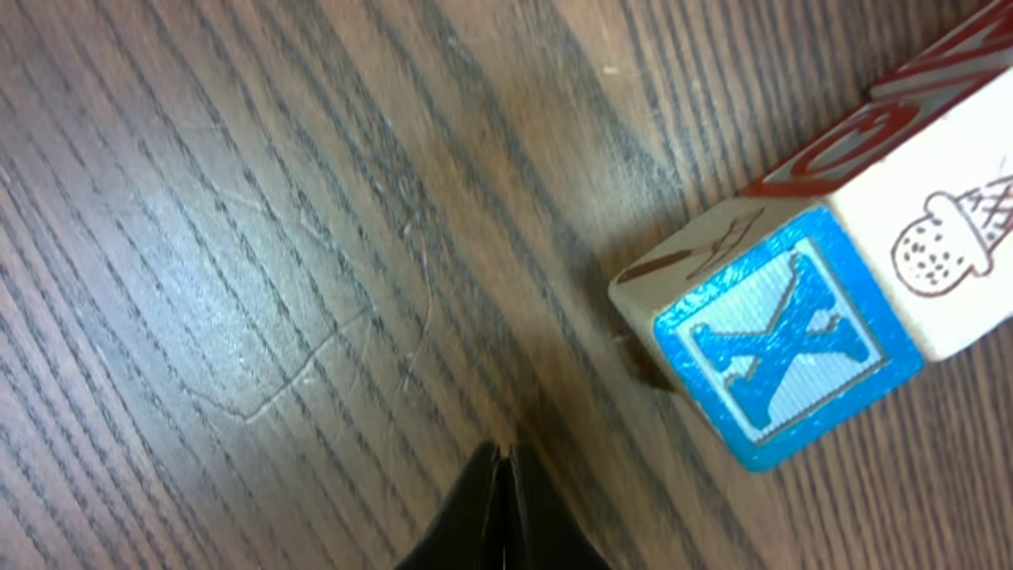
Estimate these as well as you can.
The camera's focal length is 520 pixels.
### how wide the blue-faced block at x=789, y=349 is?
Around 30 mm

